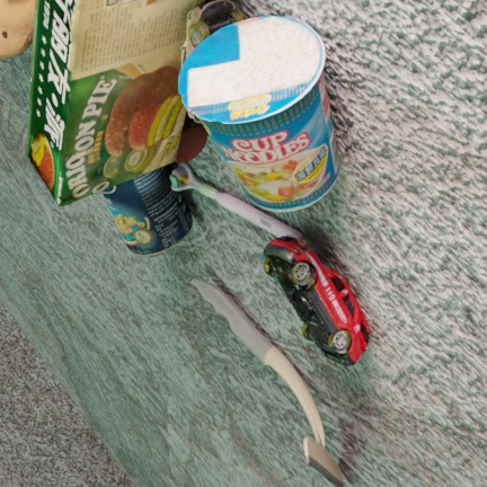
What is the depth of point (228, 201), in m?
0.923
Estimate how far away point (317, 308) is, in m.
0.820
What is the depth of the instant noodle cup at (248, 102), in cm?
69.7
